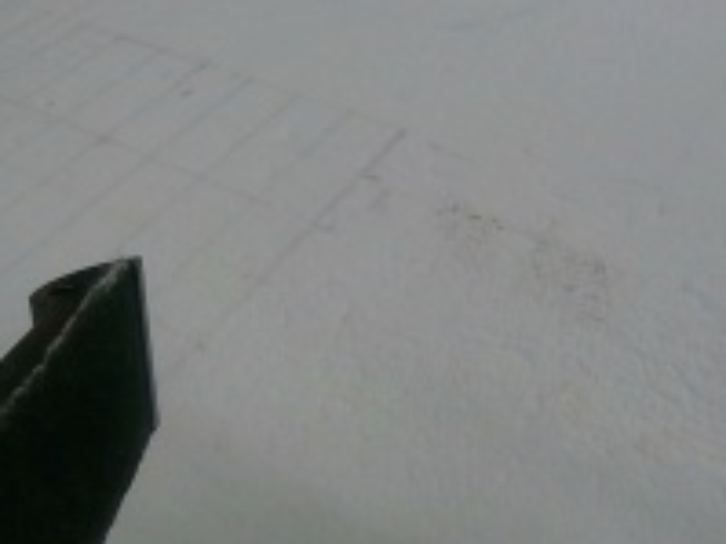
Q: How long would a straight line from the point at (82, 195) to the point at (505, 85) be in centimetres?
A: approximately 13.3 cm
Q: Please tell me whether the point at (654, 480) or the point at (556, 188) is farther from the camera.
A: the point at (556, 188)
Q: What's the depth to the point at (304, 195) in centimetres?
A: approximately 21.8 cm
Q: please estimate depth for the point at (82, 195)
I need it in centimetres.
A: approximately 22.1 cm
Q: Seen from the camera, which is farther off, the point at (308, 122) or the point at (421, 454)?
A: the point at (308, 122)
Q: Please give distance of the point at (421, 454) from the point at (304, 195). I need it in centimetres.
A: approximately 8.6 cm
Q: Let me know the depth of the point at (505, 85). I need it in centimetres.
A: approximately 25.2 cm
